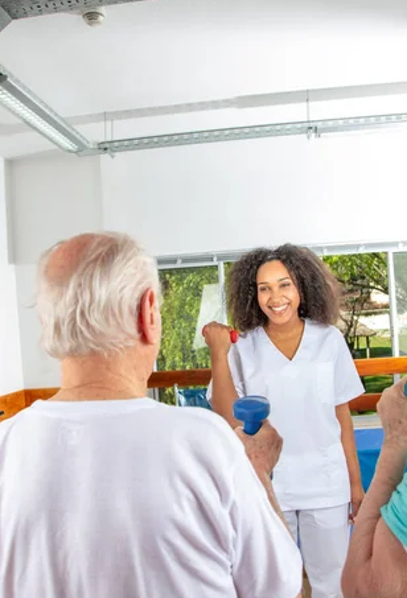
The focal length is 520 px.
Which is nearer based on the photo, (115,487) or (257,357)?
(115,487)

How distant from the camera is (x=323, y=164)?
4543 millimetres

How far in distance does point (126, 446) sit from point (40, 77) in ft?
10.5

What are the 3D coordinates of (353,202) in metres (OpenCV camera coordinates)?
(1.30, -0.83, 4.53)

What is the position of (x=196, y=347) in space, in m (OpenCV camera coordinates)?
(-0.07, 0.48, 5.04)

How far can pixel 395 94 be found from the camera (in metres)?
3.89

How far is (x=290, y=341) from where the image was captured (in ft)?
6.54

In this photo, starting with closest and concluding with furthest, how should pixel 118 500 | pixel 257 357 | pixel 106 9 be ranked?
1. pixel 118 500
2. pixel 257 357
3. pixel 106 9

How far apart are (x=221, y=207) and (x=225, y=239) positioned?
0.92ft

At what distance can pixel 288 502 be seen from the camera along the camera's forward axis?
180 centimetres

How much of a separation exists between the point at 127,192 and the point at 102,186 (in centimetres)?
24

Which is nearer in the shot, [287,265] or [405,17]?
[287,265]

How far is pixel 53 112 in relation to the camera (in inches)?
135

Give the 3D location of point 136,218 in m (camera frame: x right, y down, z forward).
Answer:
(-0.59, -0.72, 4.72)

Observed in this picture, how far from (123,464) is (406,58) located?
3.44m

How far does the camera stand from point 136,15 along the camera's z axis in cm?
271

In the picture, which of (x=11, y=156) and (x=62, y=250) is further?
(x=11, y=156)

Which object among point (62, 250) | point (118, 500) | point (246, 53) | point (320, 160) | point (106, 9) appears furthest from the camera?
point (320, 160)

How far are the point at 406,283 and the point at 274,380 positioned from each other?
3464mm

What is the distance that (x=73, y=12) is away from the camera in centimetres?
265

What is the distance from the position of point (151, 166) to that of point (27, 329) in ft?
6.15

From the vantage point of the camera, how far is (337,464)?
1.82 m

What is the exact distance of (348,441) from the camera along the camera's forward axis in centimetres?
198
